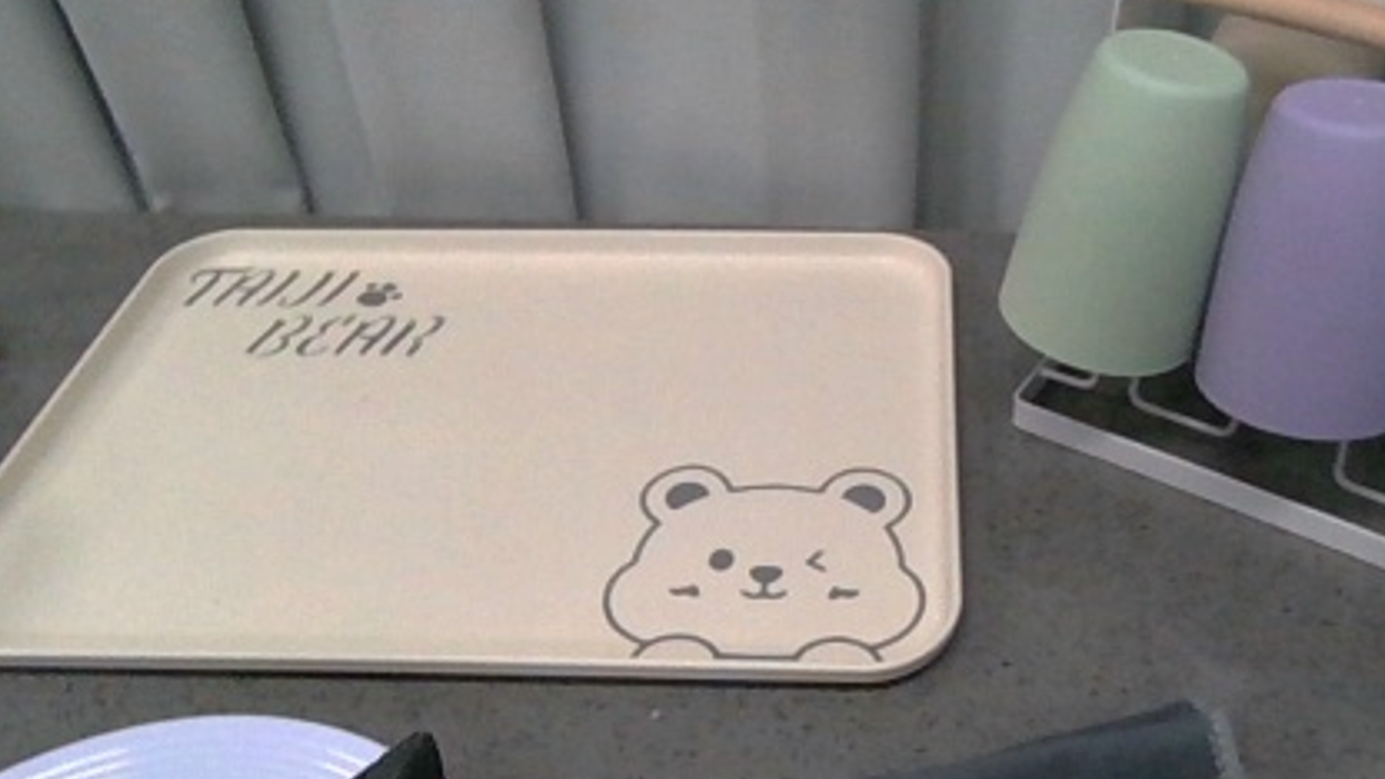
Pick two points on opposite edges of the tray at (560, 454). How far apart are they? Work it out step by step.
True span ≈ 39.0 cm
Opposite edges: (18, 442), (953, 460)
Span in the image = sqrt((953 - 18)^2 + (460 - 442)^2) = 935 px
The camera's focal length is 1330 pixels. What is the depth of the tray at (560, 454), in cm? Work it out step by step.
Distance from the camera = focal length * true span / span in the image = 1330 * 39.0 / 935 = 55.5 cm
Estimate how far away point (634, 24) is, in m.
0.63
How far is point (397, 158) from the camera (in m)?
0.67
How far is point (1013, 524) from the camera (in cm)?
52.3
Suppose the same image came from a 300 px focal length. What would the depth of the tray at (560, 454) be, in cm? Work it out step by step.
Distance from the camera = focal length * true span / span in the image = 300 * 39.0 / 935 = 12.5 cm
